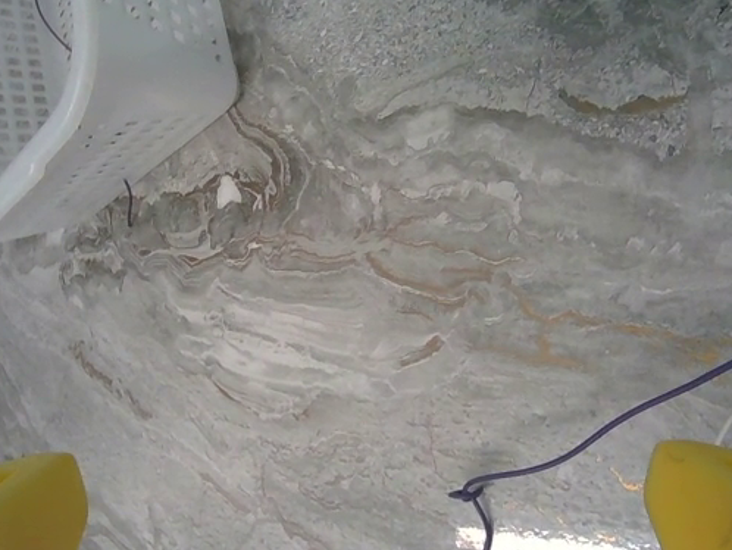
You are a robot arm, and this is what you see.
Q: What's the depth to the grey marble-patterned tabletop at [371, 241], in mm? Roughly is fine. Number only.
A: 254
Q: how far away is point [691, 91] from the camera in this shot
Give it in mm. Roughly is fine. Number only.
A: 173
Q: How far is point [278, 459] from me, looking through this camera, in mm? Roughly is fine. Number only.
A: 298
